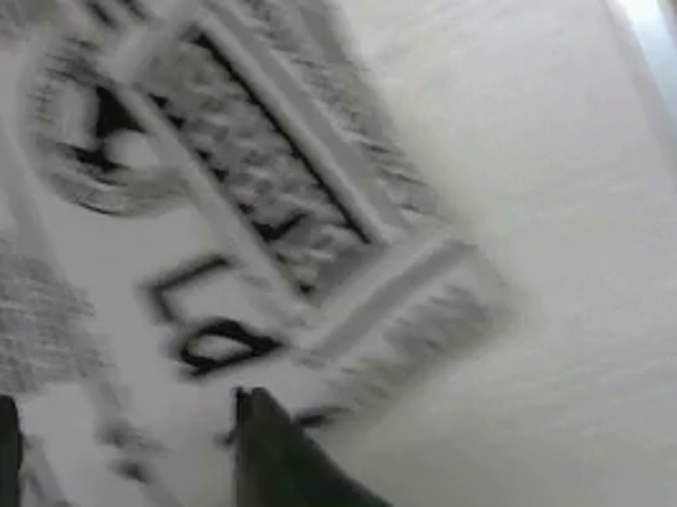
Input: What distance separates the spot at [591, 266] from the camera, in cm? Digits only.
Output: 24.7
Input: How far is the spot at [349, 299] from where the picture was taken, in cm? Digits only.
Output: 25.0
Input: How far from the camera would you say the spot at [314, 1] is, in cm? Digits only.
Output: 25.3
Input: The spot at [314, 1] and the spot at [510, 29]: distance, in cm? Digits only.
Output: 4.7
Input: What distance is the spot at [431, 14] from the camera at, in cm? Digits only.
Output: 25.0
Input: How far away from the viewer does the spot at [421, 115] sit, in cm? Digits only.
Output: 25.1
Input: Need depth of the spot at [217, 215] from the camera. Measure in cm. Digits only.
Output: 24.7
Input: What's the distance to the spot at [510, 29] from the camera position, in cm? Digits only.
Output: 24.9
